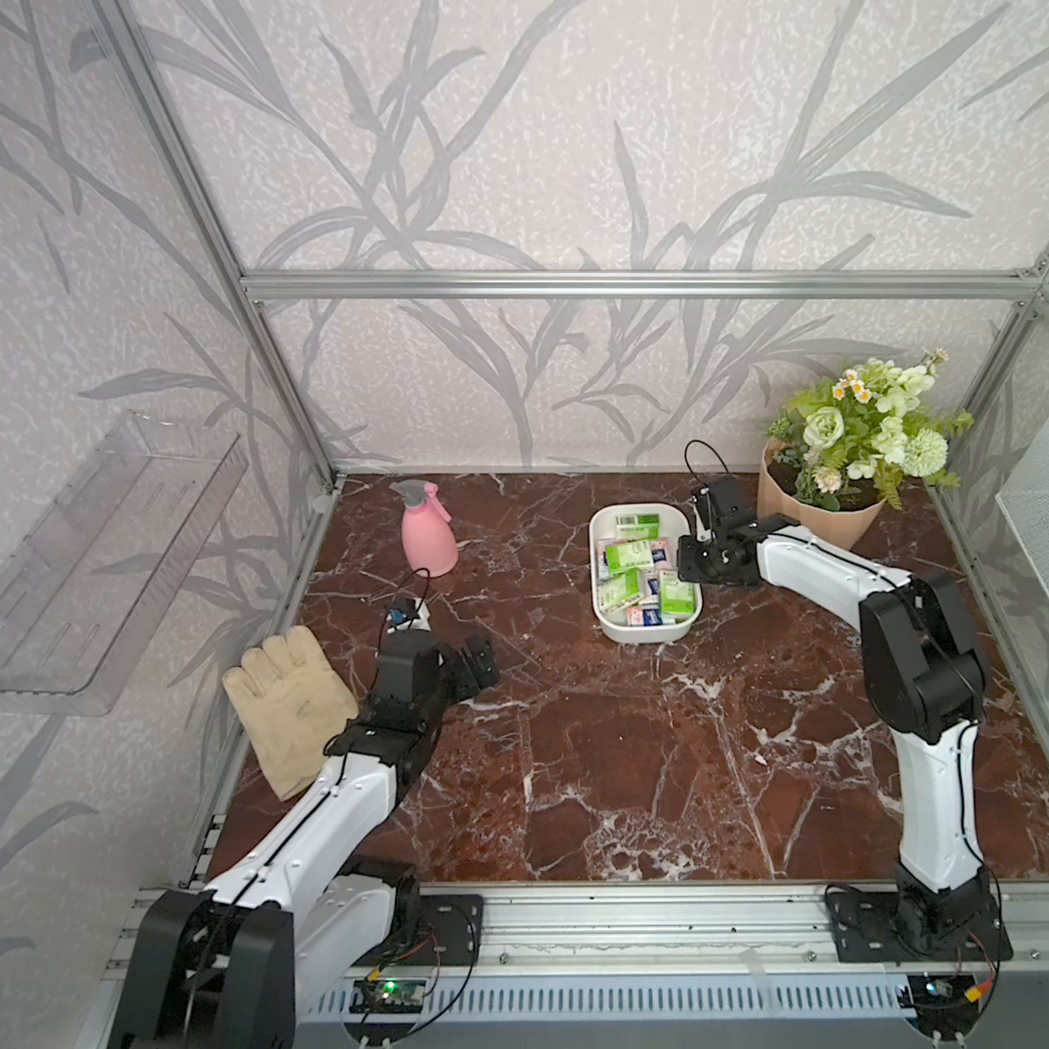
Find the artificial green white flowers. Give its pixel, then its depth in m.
(842, 431), 0.898 m
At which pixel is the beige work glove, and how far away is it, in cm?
(287, 697), 93.3 cm
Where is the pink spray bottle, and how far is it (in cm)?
(427, 531), 100.7 cm
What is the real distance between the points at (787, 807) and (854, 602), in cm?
37.9
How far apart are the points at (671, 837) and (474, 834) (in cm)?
25.2
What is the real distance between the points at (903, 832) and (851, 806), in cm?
19.1
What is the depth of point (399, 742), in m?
0.63
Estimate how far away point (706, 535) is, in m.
0.85
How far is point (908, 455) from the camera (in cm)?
86.7
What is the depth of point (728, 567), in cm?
77.4
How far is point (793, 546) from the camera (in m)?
0.70
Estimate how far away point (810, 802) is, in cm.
84.6
